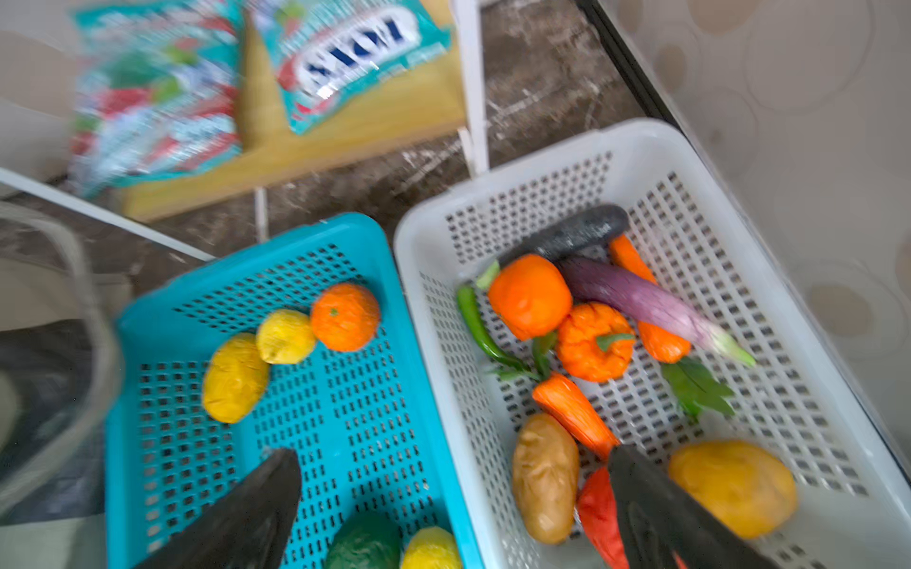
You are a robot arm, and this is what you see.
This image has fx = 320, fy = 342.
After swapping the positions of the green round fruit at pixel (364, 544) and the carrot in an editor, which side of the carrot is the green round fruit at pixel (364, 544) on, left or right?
right
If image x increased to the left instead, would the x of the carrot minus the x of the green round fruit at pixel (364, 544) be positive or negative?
negative
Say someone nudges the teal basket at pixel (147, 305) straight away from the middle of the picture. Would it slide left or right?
left
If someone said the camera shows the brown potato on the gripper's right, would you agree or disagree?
agree
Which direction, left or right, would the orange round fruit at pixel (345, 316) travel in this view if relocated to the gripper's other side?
right
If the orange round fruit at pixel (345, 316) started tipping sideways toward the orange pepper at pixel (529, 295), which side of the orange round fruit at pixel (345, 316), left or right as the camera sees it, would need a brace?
right
